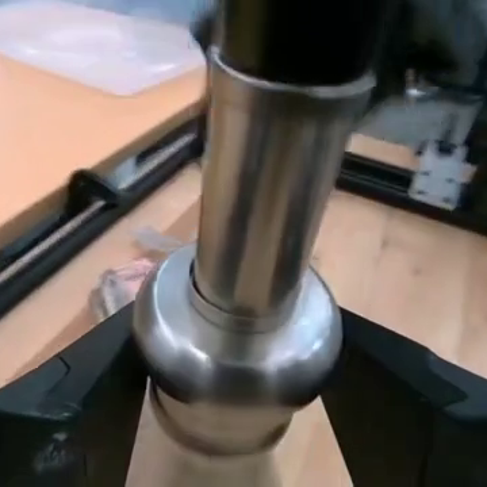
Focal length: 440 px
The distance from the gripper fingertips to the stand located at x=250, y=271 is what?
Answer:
Estimated at 1.8 inches.
